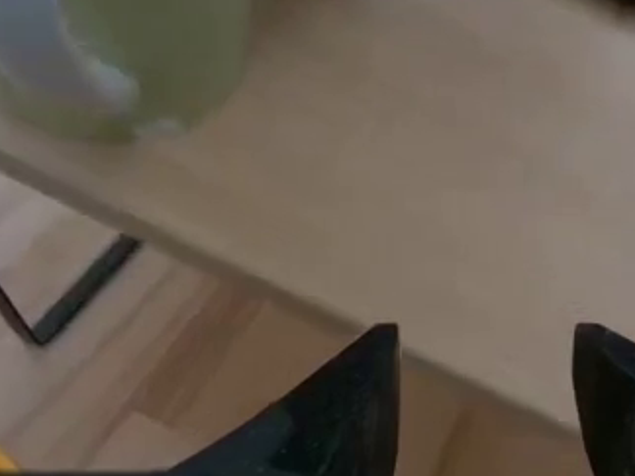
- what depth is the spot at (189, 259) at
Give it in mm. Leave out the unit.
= 195
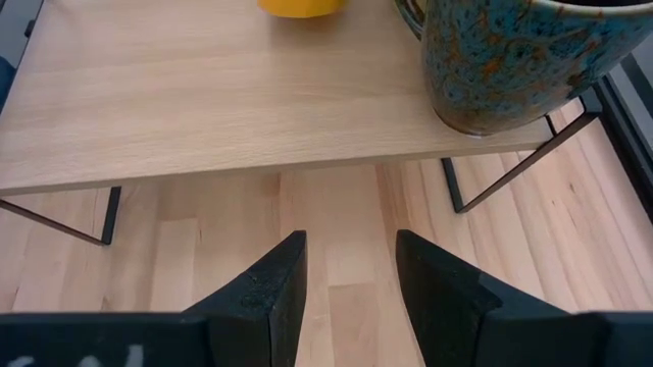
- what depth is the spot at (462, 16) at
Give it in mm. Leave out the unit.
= 152
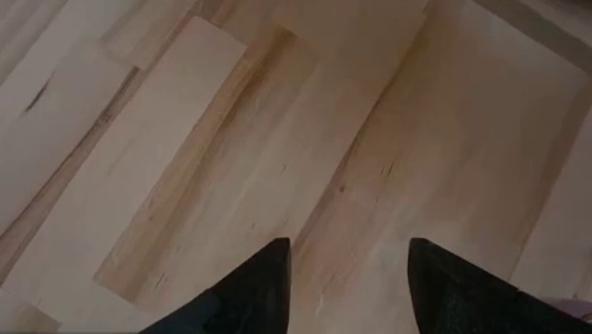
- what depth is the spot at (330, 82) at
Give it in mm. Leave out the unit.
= 283
